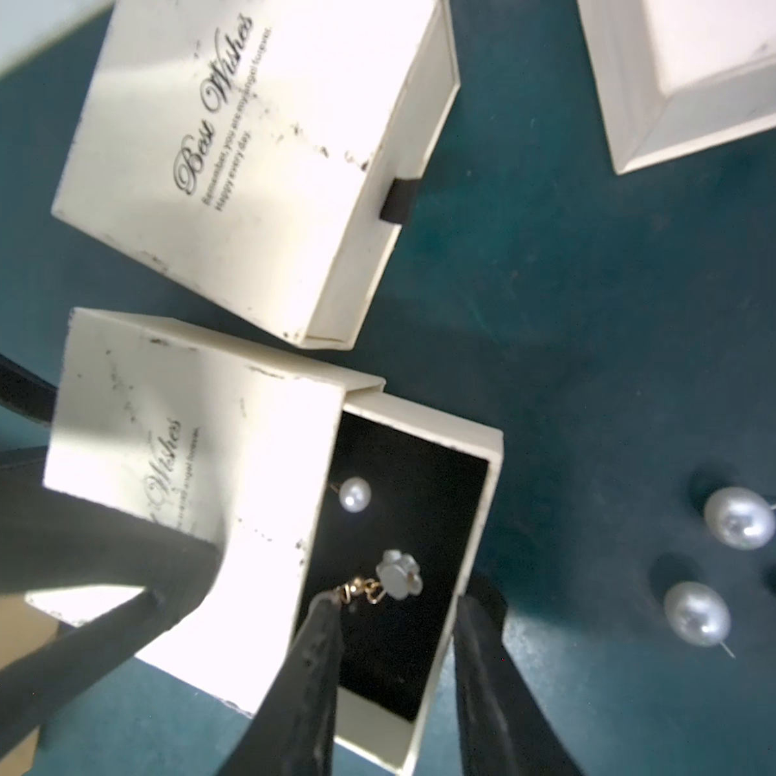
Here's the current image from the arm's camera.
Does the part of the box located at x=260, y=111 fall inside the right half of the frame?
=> no
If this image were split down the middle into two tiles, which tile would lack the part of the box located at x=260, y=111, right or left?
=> right
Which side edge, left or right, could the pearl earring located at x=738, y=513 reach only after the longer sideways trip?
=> left
